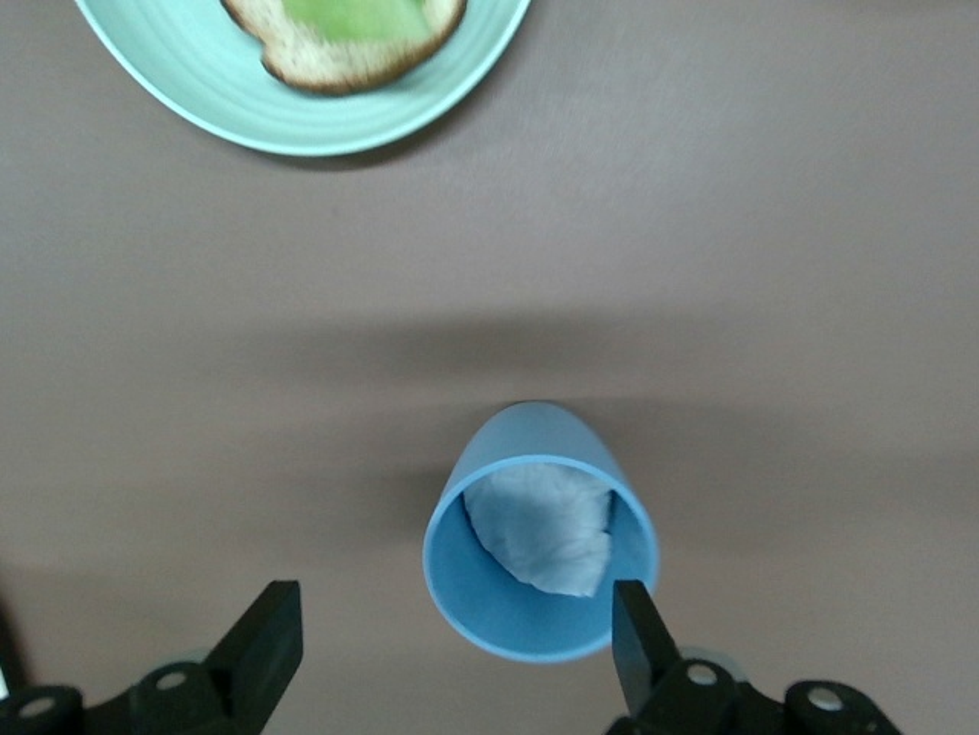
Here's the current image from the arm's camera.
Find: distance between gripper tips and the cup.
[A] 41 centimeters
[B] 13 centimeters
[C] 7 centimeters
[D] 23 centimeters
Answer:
C
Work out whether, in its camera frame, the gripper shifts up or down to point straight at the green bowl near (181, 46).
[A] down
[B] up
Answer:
B
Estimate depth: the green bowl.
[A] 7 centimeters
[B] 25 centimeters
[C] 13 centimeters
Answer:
B
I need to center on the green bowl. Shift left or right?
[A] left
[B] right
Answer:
A
